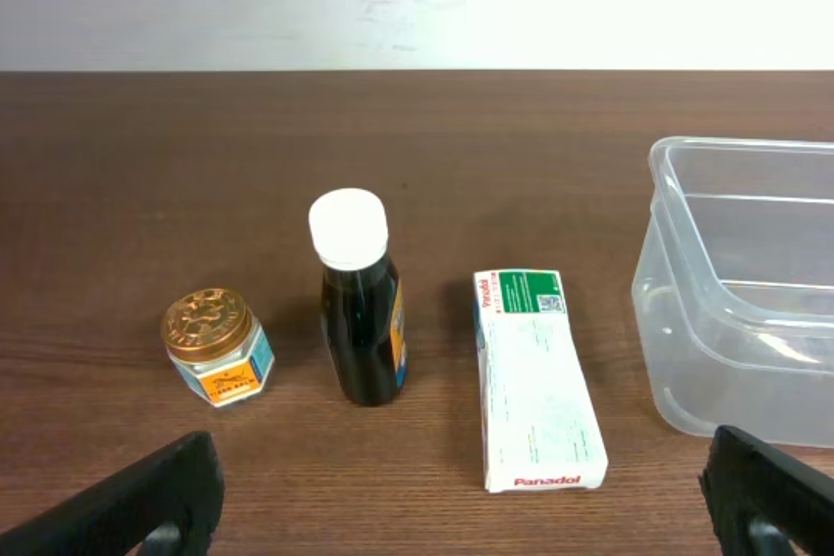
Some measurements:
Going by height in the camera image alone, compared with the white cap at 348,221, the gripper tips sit lower.
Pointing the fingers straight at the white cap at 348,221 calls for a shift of 4.7 cm left and 0.6 cm up.
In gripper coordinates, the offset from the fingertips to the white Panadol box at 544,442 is 3.4 cm right, 8.9 cm down and 9.5 cm forward.
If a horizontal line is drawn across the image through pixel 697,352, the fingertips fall below it.
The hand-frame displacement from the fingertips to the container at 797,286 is 21.6 cm right, 7.6 cm down and 22.1 cm forward.
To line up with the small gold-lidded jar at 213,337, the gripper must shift left.
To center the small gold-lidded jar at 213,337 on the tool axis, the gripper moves 11.7 cm left and 5.3 cm down.
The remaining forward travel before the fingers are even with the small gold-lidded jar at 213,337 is 12.3 cm.
